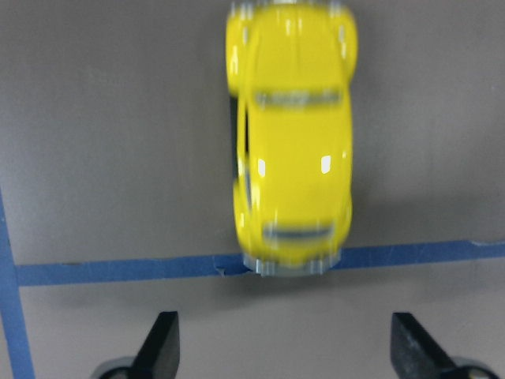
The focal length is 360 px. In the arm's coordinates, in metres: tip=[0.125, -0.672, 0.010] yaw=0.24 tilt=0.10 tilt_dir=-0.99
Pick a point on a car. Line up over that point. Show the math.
Car: at (291, 134)
Where the gripper would land: (280, 311)
Gap right in the picture: about 0.000 m
Gap up in the picture: about 0.083 m
Picture right, in the arm's axes = (cos(yaw), sin(yaw)) = (cos(0.24), sin(0.24)) = (0.971, 0.238)
Picture up, in the arm's axes = (-sin(yaw), cos(yaw)) = (-0.238, 0.971)
Move = gap right * picture right + gap up * picture up = 0.000 * (0.971, 0.238) + 0.083 * (-0.238, 0.971) = (-0.020, 0.081) m
Target = tip + move = (0.125, -0.672) + (-0.020, 0.081) = (0.105, -0.591) m
Length of the move = sqrt((-0.020)^2 + 0.081^2) = 0.083 m
Lined up before moving (within 0.02 m)? 0.083 >= 0.02, so no
